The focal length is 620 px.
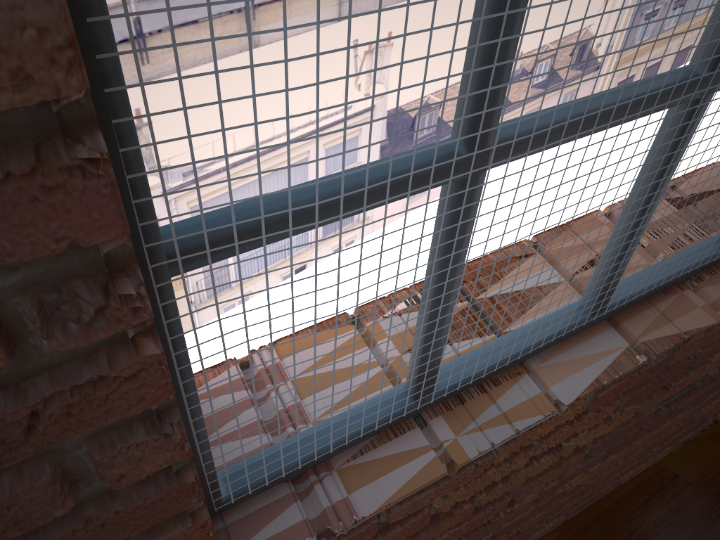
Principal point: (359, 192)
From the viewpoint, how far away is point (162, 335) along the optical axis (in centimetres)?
46

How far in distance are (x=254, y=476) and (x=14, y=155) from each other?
572 mm

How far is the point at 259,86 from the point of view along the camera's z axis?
485 centimetres

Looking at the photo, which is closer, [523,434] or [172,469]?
[172,469]

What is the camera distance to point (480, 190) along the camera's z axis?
1.83ft

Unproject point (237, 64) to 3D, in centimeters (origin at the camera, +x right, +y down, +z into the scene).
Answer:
(-91, -95, 460)

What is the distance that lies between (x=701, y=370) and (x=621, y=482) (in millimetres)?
491

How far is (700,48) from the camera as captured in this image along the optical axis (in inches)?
24.9

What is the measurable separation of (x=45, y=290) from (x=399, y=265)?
29 centimetres

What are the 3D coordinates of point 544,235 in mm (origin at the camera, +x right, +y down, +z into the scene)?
(314, 73, 1054)

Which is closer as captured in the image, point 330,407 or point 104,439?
point 104,439

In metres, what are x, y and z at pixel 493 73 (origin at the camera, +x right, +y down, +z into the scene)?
(0.10, -0.09, 0.47)

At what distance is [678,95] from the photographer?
0.63m

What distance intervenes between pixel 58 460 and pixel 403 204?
6.89m

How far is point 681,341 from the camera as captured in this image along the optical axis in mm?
903

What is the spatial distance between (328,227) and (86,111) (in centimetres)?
628

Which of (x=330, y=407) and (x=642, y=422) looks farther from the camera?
(x=642, y=422)

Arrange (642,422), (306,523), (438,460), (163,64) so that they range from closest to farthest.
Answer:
(306,523), (438,460), (642,422), (163,64)

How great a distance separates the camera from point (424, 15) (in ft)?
18.4

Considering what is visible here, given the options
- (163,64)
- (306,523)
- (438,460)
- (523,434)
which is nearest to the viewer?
(306,523)

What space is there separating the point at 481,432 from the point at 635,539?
0.85 meters

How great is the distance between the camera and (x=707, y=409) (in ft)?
4.56

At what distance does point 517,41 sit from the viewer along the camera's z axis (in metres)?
0.46
